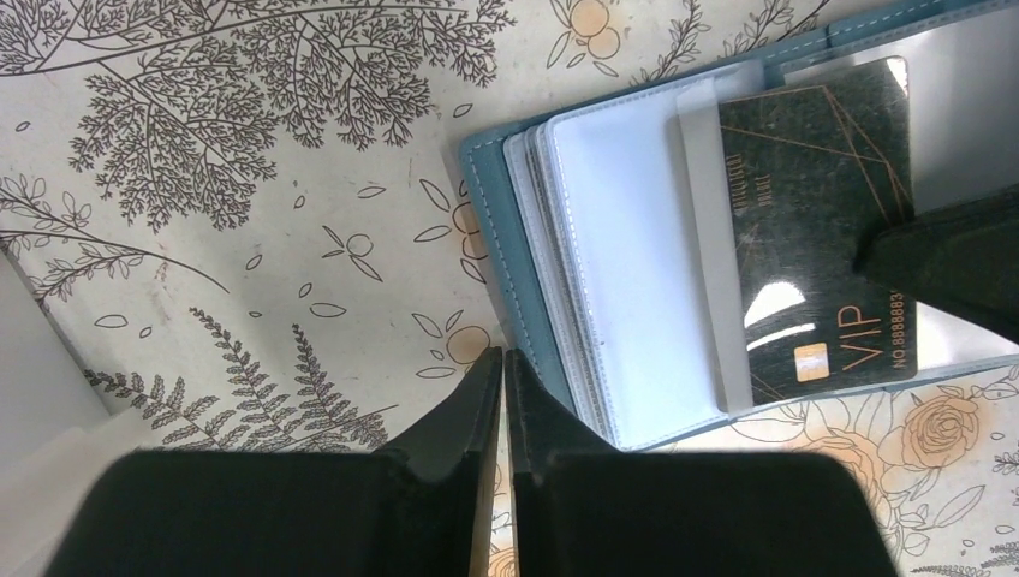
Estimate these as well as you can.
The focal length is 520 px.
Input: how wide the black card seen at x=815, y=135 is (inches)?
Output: Somewhere near 1.7 in.
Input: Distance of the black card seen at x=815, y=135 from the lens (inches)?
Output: Looks like 5.0 in.
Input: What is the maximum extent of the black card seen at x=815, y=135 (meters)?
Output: Best guess, 0.084 m.
